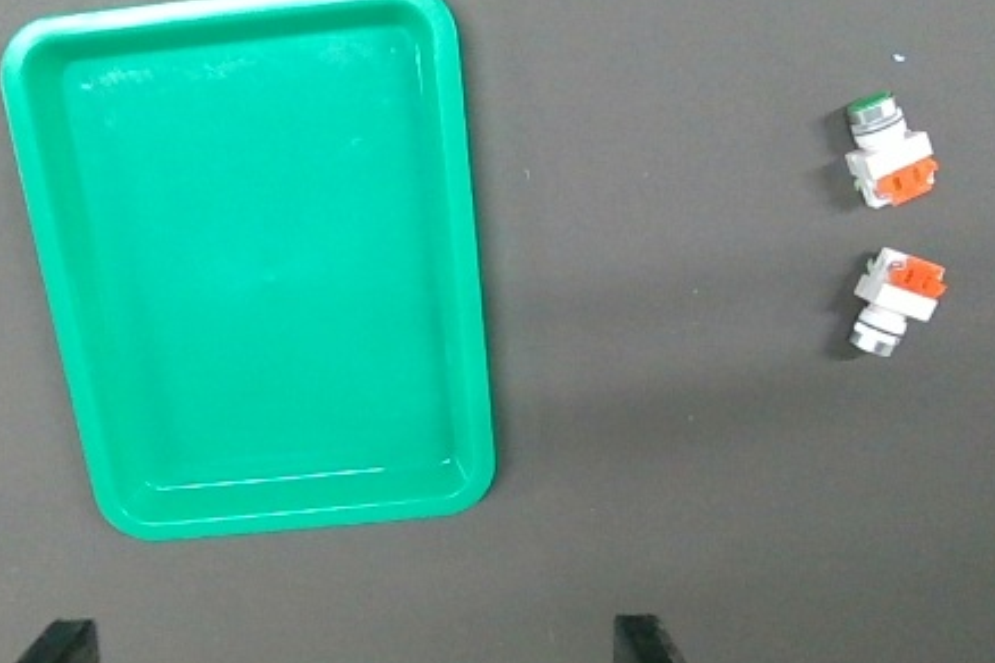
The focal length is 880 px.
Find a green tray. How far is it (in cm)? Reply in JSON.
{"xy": [244, 164], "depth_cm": 54.1}
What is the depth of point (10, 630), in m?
0.641
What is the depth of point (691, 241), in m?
0.554
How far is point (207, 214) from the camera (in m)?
0.550
